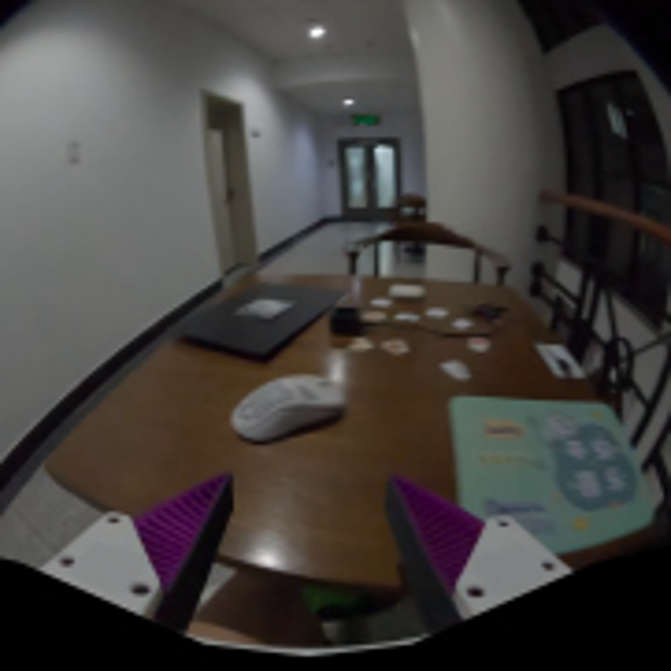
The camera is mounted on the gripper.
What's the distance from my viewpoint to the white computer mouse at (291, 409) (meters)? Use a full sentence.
In camera coordinates, the white computer mouse at (291, 409) has a depth of 0.326 metres.

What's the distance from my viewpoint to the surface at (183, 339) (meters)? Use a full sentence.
In camera coordinates, the surface at (183, 339) has a depth of 0.537 metres.

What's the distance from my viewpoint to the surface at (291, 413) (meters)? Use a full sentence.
In camera coordinates, the surface at (291, 413) has a depth of 0.326 metres.

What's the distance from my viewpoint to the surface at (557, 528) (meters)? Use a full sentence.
In camera coordinates, the surface at (557, 528) has a depth of 0.191 metres.

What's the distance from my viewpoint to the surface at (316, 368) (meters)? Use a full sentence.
In camera coordinates, the surface at (316, 368) has a depth of 0.437 metres.

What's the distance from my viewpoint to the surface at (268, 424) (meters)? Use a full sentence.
In camera coordinates, the surface at (268, 424) has a depth of 0.318 metres.

